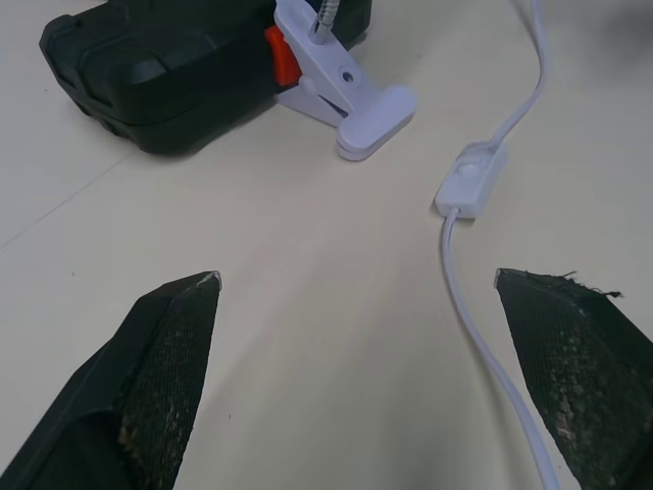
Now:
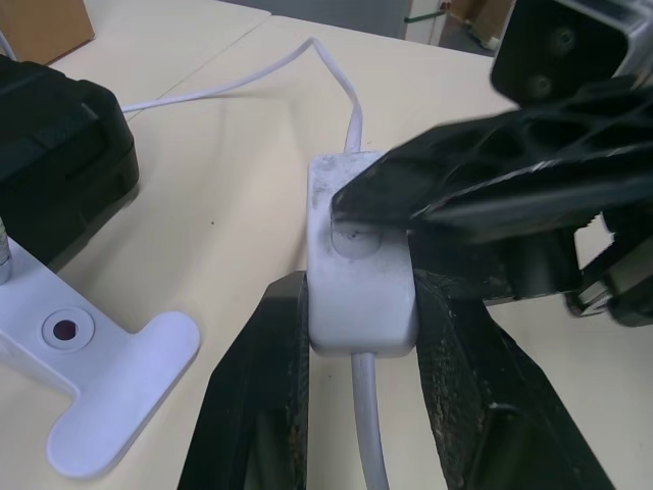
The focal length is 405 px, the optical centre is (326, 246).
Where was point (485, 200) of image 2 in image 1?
out of view
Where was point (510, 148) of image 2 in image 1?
out of view
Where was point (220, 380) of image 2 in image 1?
on the gripper
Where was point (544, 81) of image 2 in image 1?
out of view
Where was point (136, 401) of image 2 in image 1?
[382, 123]
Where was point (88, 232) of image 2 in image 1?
hidden
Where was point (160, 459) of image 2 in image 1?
[391, 160]
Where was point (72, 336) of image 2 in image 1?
[351, 81]
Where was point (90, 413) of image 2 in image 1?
[359, 120]
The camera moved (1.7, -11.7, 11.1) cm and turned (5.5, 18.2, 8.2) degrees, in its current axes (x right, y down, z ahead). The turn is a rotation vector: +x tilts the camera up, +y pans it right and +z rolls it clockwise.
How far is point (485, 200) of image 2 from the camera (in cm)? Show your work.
Same point in image 1: out of view, so can't triangulate
Depth by eye ≈ 6.9 cm
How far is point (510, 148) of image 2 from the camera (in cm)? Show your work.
Same point in image 1: out of view, so can't triangulate
Depth by eye ≈ 7.4 cm
